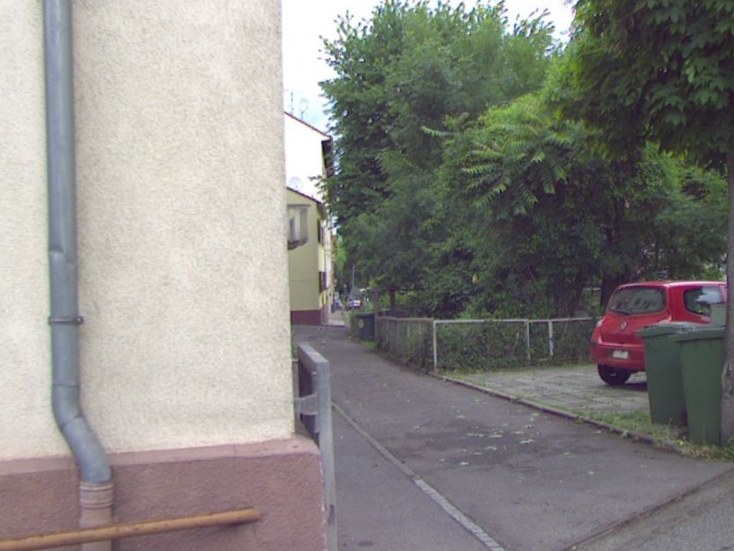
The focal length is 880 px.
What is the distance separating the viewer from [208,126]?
11.2ft

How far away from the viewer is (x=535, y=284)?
63.8ft

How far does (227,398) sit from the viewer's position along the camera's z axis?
3.40m

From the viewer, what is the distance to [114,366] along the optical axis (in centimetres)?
333

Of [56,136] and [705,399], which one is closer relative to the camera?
[56,136]

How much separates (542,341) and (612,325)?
239 inches

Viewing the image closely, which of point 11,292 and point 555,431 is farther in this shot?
point 555,431

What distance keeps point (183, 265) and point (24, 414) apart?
79 centimetres

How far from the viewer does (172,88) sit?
3374 mm

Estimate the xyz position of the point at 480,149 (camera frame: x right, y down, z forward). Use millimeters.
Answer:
(2356, -2493, 18193)

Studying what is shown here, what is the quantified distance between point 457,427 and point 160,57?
7.14 m

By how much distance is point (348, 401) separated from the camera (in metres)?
12.8

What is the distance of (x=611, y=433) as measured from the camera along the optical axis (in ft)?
28.5

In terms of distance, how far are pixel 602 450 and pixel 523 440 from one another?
983mm

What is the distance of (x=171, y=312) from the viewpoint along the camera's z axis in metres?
3.40

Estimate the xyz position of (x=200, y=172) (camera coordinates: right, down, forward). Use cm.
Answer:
(-64, -38, 342)

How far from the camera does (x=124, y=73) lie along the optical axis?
3.35 m

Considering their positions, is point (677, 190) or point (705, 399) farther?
point (677, 190)

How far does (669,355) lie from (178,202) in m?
6.67

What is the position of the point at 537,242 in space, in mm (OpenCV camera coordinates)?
(3647, -664, 18767)

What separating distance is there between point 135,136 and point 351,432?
21.9 feet

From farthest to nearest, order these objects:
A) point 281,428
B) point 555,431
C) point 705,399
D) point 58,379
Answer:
point 281,428 → point 555,431 → point 705,399 → point 58,379

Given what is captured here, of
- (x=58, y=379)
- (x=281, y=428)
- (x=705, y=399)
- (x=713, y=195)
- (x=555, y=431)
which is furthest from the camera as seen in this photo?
(x=713, y=195)
